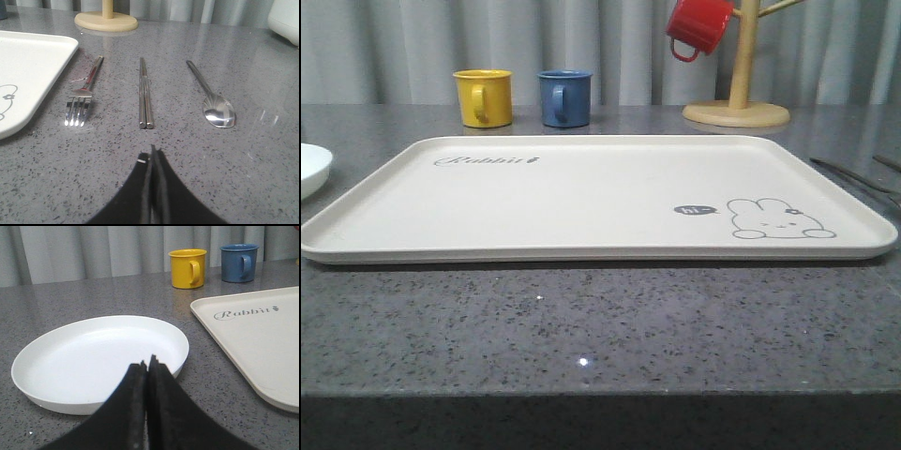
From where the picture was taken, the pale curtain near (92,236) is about 68 cm away.
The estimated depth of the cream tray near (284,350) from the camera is 31 cm.
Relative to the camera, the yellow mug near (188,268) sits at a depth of 54 cm.
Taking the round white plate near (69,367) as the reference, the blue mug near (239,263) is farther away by 23 cm.
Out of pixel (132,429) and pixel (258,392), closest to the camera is pixel (132,429).
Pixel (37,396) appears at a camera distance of 27 cm.
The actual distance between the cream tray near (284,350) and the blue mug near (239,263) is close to 29 cm.
